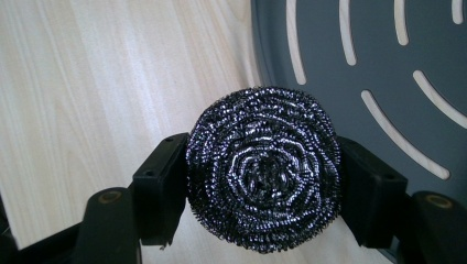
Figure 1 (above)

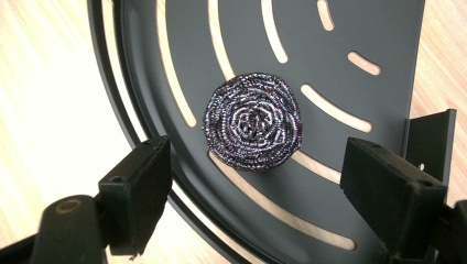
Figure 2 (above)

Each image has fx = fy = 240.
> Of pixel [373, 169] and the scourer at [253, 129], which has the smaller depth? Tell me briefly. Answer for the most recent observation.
Pixel [373, 169] is nearer the lens.
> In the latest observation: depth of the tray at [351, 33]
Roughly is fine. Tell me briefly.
It's roughly 17 cm from the lens.
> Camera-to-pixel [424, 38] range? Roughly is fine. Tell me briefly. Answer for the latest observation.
Estimated at 17 cm.
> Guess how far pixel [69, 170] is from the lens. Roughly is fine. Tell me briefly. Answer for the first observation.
It's 20 cm away.
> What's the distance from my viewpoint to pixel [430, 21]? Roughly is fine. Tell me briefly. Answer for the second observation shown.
Its depth is about 17 cm.
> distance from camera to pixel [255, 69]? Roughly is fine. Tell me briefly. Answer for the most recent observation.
18 cm from the camera.
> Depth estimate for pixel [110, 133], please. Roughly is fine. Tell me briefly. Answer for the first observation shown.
19 cm, roughly.
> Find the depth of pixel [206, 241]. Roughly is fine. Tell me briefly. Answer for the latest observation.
17 cm, roughly.
